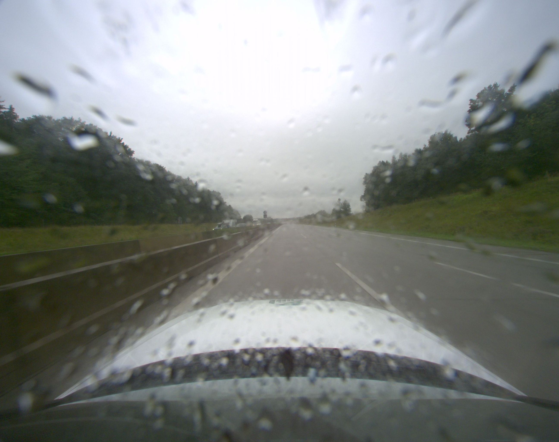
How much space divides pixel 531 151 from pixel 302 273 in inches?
1579

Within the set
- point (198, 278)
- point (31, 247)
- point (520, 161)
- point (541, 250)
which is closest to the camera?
point (198, 278)

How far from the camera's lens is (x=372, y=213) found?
172 feet

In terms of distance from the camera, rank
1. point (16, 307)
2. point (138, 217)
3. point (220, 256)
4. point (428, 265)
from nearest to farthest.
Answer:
point (16, 307)
point (428, 265)
point (220, 256)
point (138, 217)

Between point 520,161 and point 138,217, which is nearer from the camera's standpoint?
point 520,161

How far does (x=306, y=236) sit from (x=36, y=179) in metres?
42.8

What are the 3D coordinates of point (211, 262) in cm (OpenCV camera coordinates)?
(-245, 144, 715)

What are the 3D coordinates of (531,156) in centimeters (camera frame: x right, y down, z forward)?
(3321, -831, 2804)

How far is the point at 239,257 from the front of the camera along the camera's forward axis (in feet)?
29.6

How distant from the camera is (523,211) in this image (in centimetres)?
1669

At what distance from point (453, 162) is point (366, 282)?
52.2m

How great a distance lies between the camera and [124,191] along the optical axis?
55.3 meters

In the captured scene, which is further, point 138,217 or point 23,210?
point 138,217

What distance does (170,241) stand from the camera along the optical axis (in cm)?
1009

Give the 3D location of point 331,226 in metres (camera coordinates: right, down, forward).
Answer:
(12.97, 1.75, 56.78)

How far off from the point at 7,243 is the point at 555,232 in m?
42.8

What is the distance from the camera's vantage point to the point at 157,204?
229 feet

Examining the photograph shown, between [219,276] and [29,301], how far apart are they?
3.92 meters

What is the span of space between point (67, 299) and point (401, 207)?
4533cm

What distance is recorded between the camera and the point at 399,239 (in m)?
16.4

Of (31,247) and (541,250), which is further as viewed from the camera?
(31,247)

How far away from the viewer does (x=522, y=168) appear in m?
27.2

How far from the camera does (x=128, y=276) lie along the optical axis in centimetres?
358
